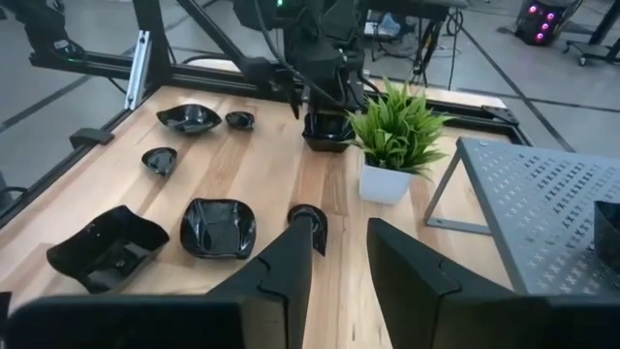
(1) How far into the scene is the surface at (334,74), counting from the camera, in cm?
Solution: 45.0 cm
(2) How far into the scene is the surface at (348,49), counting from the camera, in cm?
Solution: 51.6 cm
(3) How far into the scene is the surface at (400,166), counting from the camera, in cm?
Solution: 40.1 cm
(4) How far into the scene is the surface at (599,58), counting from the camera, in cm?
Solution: 376.2 cm
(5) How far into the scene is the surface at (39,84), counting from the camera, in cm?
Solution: 215.0 cm
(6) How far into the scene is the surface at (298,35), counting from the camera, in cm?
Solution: 43.6 cm
